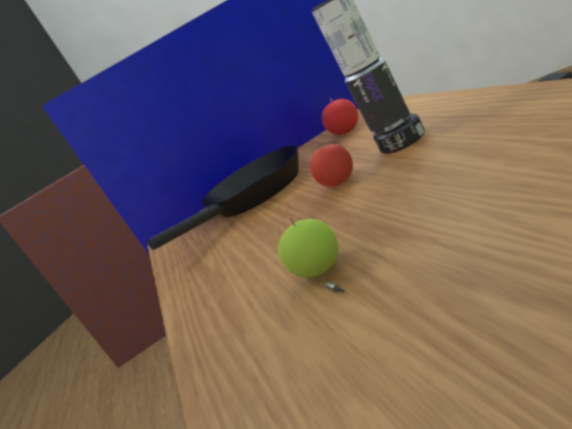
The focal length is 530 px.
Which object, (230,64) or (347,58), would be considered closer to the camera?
(347,58)

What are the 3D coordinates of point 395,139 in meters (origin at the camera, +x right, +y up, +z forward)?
(0.183, 0.124, 0.881)

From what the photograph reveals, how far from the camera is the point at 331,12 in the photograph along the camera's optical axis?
826 mm

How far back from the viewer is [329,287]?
57.9cm

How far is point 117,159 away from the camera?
47.99 inches

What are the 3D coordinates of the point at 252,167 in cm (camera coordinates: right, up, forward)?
(-7.8, 11.1, 124.4)

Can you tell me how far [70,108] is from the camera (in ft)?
3.851

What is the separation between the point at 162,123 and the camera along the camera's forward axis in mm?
1235

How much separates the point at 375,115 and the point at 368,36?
0.410 feet

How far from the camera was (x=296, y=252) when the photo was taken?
605 millimetres

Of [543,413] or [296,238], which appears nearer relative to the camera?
[543,413]

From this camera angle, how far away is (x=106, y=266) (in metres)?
2.451

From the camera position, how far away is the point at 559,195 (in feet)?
1.679

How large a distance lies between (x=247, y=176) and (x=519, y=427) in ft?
3.218

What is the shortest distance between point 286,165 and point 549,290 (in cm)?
69.5

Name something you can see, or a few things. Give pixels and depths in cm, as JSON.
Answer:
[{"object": "can", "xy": [346, 33], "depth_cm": 83.5}, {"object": "pan", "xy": [238, 185], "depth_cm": 123.4}]

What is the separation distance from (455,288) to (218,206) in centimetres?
65.3
